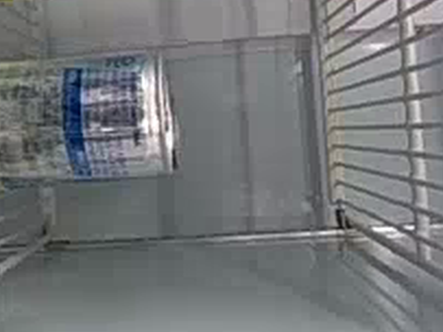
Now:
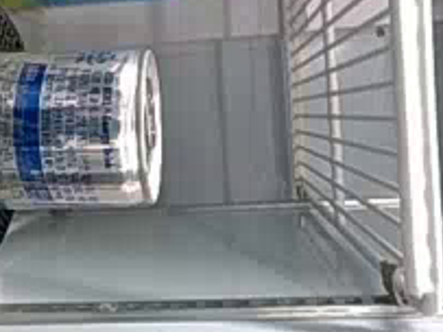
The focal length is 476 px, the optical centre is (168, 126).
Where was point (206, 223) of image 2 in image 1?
[238, 257]
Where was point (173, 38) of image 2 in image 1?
[188, 36]
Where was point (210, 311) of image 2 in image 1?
out of view
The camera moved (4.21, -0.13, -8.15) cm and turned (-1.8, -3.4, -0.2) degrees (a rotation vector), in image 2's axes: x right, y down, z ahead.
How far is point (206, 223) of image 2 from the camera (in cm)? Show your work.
In image 1: (238, 257)
Lens distortion: small
Corrected for the turn = (238, 257) rotated by (1.8, 3.4, 0.2) degrees = (266, 243)
Disparity in x = 266 − 206 = 60 px
Pixels from centre = 266 − 168 = 98 px
Depth = (focal length × move right − pixels from centre × move ahead) / disparity = (476 × 4.21 − 98 × (-8.15)) / 60 = (2003.96 − (-798.7)) / 60 = 2802.66 / 60 = 46.7 cm
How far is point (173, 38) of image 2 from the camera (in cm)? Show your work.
In image 1: (188, 36)
Lens distortion: small
Corrected for the turn = (188, 36) rotated by (1.8, 3.4, 0.2) degrees = (217, 20)
Disparity in x = 217 − 173 = 44 px
Pixels from centre = 217 − 168 = 49 px
Depth = (focal length × move right − pixels from centre × move ahead) / disparity = (476 × 4.21 − 49 × (-8.15)) / 44 = (2003.96 − (-399.35)) / 44 = 2403.31 / 44 = 54.6 cm
